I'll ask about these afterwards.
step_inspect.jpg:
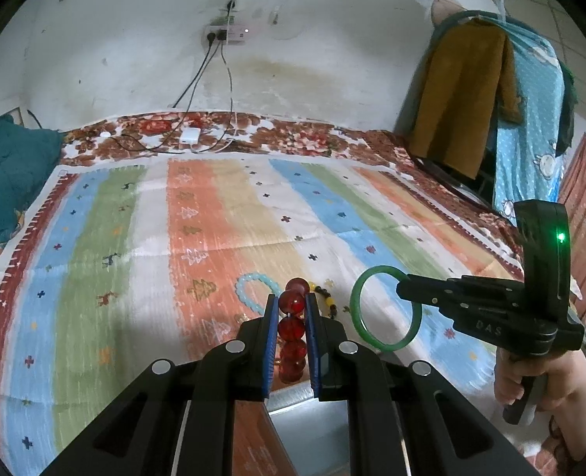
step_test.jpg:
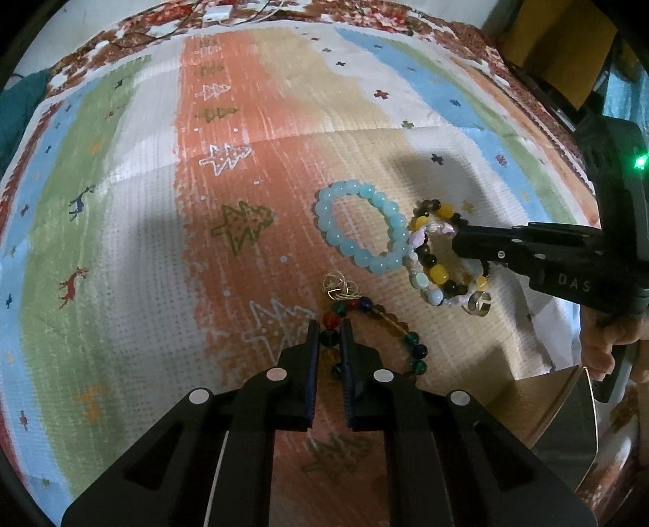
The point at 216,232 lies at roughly 147 millimetres from the camera.
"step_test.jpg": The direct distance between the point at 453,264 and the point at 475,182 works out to 114 millimetres.
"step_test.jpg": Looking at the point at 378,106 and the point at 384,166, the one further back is the point at 378,106.
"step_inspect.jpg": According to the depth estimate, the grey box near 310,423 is 193 millimetres from the camera.
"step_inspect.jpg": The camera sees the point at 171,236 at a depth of 378 millimetres.
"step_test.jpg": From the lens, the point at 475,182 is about 219 millimetres away.
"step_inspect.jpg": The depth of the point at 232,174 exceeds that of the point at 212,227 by 192 millimetres.
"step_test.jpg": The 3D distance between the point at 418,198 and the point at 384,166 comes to 40 millimetres.
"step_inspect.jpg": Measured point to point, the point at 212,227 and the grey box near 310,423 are 357 millimetres apart.
